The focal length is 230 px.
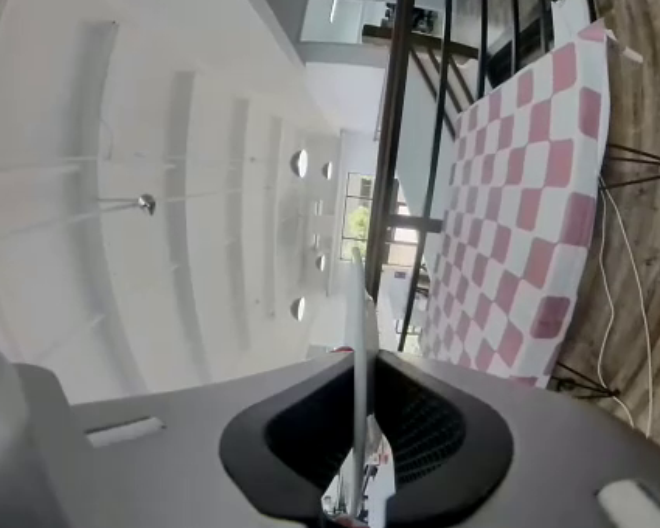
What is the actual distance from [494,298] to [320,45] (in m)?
3.78

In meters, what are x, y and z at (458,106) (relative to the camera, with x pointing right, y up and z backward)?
(1.245, 1.568, -1.789)

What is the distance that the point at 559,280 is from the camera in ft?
0.90

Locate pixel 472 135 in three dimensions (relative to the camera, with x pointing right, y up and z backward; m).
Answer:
(0.426, 0.387, -0.562)

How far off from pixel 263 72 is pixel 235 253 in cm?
321.6

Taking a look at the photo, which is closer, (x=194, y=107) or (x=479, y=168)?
(x=479, y=168)

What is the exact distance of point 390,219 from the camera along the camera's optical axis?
0.93m

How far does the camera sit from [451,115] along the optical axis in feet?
6.04

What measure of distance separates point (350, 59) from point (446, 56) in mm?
2653

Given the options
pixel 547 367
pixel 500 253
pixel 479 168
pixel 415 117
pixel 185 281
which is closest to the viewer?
pixel 547 367

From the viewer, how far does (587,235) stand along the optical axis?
0.770 feet

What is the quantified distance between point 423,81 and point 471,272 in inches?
88.38

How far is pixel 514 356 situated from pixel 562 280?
0.17 metres

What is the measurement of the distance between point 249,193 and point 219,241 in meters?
1.15

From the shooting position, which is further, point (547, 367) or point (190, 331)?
point (190, 331)

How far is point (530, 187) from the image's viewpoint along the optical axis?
329 millimetres

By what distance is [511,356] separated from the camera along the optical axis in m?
0.36

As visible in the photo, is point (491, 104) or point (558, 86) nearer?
point (558, 86)

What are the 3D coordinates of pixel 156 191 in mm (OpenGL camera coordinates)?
(-2206, 822, -2612)

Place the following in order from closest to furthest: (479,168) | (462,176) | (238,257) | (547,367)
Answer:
1. (547,367)
2. (479,168)
3. (462,176)
4. (238,257)

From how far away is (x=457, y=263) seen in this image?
0.67m

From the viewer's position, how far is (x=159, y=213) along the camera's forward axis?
8.956 ft

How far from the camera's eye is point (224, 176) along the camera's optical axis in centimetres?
377.5
